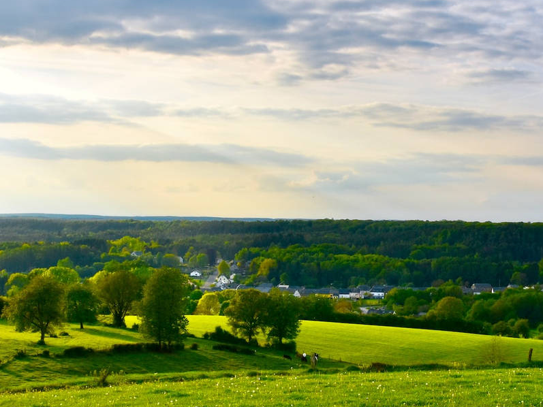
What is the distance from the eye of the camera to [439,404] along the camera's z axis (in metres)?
17.6

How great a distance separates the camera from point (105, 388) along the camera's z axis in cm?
2761

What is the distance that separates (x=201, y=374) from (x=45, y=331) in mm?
48586

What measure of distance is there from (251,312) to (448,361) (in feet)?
76.2

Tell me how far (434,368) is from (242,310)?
50456 mm

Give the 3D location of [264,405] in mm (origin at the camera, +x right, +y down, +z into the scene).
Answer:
(-99, 5263, 18939)

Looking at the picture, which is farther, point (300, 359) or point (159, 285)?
point (159, 285)

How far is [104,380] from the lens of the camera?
1189 inches

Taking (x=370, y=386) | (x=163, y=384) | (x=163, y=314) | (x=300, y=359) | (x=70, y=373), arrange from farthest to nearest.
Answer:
(x=163, y=314) > (x=300, y=359) > (x=70, y=373) > (x=163, y=384) > (x=370, y=386)

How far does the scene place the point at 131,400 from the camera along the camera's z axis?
22085mm

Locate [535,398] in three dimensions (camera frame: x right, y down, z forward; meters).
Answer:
(6.77, 5.04, 17.50)

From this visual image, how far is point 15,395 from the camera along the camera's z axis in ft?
90.6

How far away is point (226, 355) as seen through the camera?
222 ft

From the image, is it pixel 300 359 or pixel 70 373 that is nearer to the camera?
pixel 70 373

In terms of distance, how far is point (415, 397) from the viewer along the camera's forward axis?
18.7 m

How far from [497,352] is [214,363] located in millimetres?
29054

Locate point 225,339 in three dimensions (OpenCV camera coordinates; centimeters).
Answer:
(-464, 1499, 8062)

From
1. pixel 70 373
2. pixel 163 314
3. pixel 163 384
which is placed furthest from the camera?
pixel 163 314

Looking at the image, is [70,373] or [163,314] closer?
[70,373]

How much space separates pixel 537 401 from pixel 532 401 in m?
0.20

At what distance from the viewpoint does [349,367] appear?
42.7m

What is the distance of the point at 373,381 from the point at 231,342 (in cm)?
5637

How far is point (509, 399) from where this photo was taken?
17.6 m
